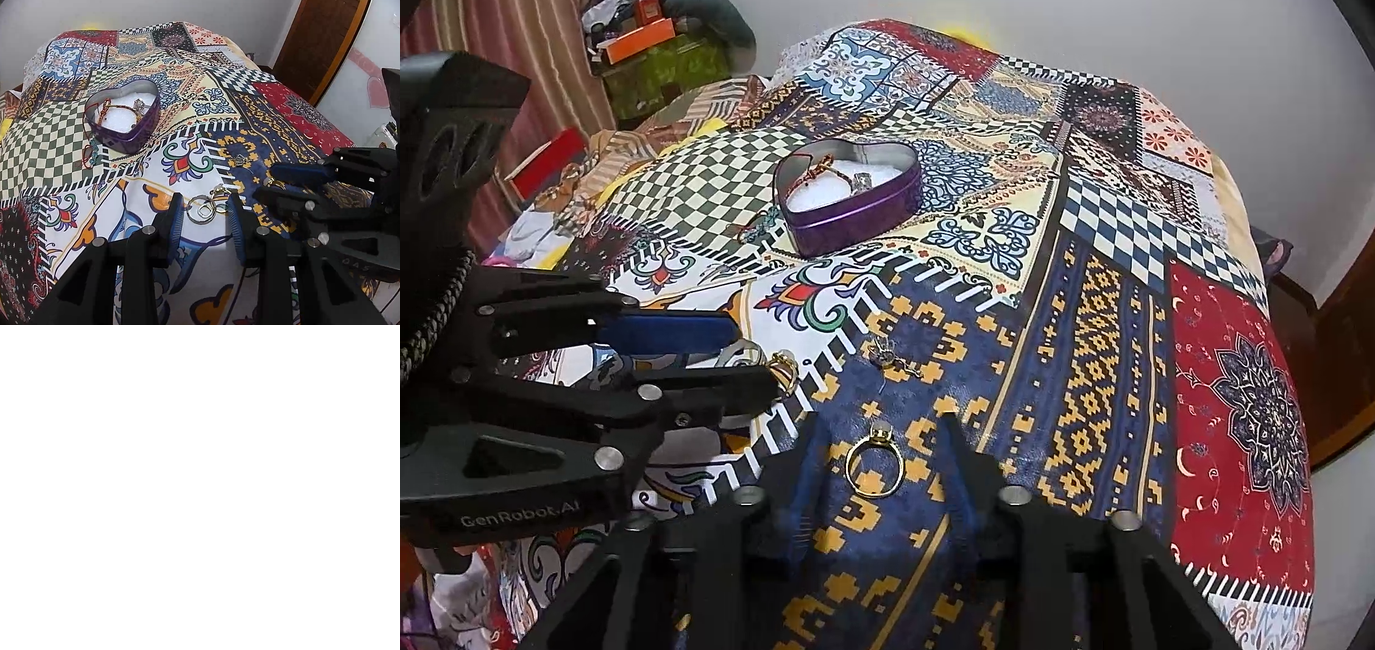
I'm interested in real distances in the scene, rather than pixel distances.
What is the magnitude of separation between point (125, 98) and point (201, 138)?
0.400ft

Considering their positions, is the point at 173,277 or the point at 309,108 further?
the point at 309,108

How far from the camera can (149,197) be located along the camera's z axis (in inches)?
4.92

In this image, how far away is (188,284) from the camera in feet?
0.270

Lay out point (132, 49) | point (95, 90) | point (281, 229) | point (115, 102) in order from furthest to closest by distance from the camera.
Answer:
point (132, 49), point (95, 90), point (115, 102), point (281, 229)

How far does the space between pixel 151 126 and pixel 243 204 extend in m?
0.134

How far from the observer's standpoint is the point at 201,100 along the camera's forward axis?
0.198 metres

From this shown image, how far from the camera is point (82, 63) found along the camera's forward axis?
31.5 centimetres

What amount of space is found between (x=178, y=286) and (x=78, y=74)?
1.513 feet

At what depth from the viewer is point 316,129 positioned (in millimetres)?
223

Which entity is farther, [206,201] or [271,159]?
[271,159]

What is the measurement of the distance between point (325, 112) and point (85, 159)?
1.336 m

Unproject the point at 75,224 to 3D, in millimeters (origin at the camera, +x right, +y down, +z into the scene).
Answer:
(-119, 60, 123)

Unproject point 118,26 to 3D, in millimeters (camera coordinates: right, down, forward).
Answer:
(-616, -978, 841)

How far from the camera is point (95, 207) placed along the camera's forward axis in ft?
0.456

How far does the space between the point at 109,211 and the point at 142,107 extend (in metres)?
0.121

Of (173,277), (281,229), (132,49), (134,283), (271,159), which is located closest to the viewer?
(134,283)

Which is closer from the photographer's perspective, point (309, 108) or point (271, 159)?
point (271, 159)

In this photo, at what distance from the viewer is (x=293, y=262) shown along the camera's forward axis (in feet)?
0.200

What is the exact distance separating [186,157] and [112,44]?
1.840 feet

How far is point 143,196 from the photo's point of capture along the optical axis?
0.418 ft

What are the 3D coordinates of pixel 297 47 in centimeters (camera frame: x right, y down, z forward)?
(108.8, -129.0, 137.1)

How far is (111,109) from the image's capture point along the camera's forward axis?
0.185m
